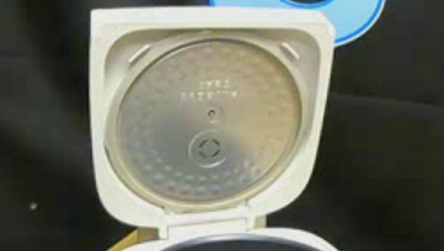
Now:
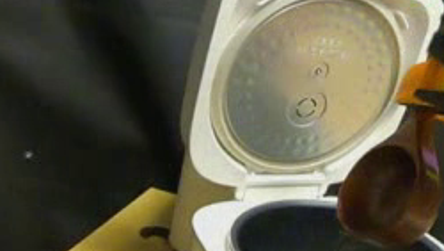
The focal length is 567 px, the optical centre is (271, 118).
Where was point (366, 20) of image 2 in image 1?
[251, 57]
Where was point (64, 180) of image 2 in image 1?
[68, 226]
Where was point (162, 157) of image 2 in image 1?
hidden
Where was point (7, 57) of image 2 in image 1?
out of view
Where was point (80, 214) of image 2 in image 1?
out of view
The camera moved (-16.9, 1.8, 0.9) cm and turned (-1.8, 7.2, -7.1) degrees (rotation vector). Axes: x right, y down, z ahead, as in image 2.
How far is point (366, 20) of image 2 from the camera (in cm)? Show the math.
Same point in image 1: (251, 57)
Lens distortion: too large to triangulate
Depth ≈ 52.1 cm
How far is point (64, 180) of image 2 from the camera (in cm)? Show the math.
Same point in image 1: (68, 226)
Lens distortion: too large to triangulate
Depth ≈ 94.4 cm
